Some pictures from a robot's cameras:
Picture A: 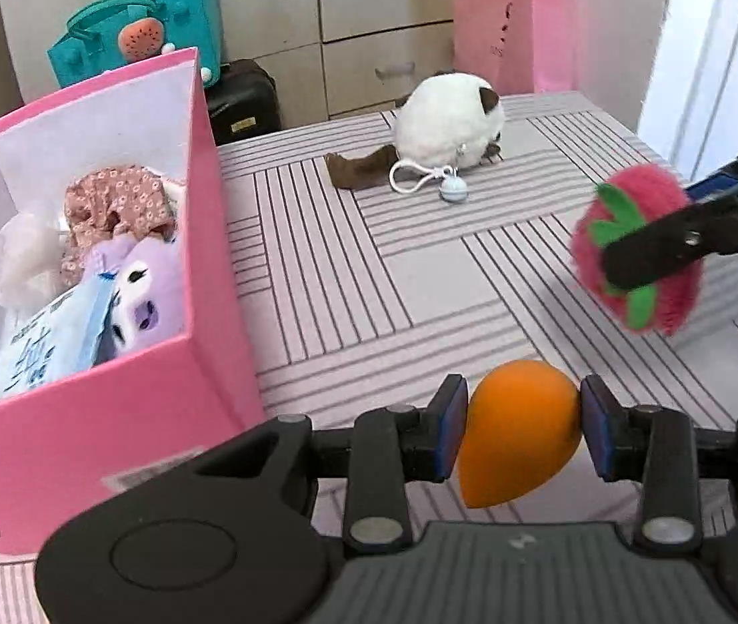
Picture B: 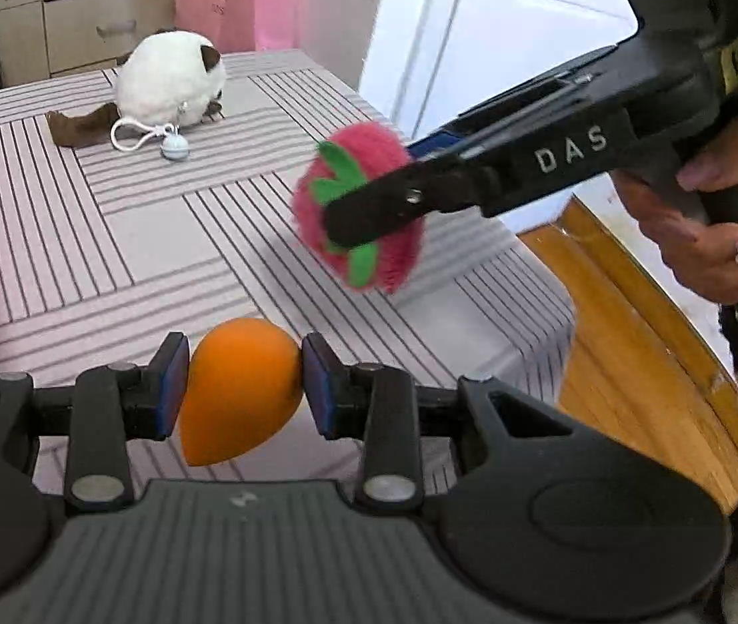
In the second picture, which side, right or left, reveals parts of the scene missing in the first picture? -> right
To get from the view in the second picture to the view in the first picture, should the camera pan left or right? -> left
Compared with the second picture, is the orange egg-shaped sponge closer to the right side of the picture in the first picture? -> yes
